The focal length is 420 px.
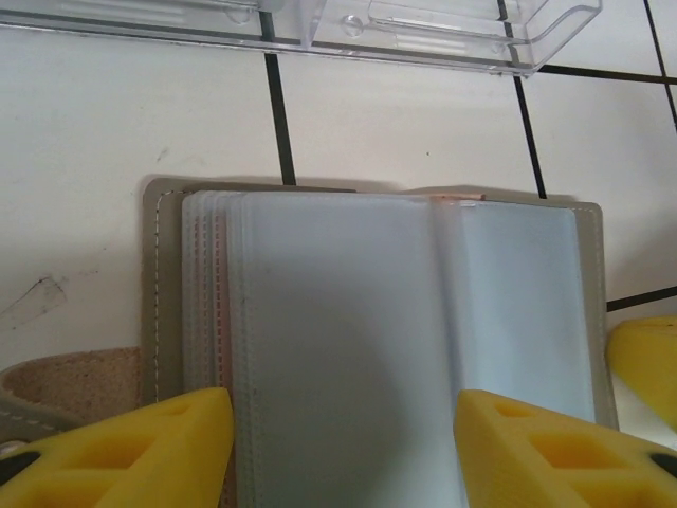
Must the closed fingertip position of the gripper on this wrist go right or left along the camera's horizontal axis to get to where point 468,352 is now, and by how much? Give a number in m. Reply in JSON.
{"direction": "right", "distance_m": 0.037}

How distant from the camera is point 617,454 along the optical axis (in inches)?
2.48

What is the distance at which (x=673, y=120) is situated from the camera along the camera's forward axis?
0.20 metres

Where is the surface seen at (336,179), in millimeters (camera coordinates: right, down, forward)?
(0, -23, 127)

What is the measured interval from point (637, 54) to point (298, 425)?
227 millimetres

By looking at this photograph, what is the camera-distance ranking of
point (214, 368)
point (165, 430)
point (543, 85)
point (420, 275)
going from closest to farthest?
1. point (165, 430)
2. point (214, 368)
3. point (420, 275)
4. point (543, 85)

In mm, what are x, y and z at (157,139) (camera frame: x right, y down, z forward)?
(-47, -31, 109)

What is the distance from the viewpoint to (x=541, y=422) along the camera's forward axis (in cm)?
7.3

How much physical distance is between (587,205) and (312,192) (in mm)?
115

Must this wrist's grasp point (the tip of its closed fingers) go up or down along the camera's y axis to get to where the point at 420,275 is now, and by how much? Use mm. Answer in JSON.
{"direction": "up", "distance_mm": 29}

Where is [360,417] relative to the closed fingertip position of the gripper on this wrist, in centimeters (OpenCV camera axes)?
(0.5, 0.7, 1.3)

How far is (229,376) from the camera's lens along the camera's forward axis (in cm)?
9.7

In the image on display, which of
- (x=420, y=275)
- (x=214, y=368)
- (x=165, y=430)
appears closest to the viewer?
(x=165, y=430)

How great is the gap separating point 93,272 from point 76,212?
0.01 metres

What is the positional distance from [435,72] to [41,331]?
0.466ft

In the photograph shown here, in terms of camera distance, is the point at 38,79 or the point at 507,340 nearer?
the point at 38,79

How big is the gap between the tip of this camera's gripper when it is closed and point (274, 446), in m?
0.02

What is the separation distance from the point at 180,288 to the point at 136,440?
0.04 meters

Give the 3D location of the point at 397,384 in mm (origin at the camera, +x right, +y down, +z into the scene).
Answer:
(16, 35, 113)

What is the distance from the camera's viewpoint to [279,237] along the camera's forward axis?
10.7cm

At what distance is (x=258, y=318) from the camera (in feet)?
0.33

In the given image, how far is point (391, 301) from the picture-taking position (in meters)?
0.12

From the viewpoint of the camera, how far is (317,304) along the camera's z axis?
10.7cm

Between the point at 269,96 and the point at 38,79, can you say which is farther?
the point at 269,96

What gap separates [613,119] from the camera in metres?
0.18

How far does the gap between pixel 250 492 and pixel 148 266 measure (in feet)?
0.19
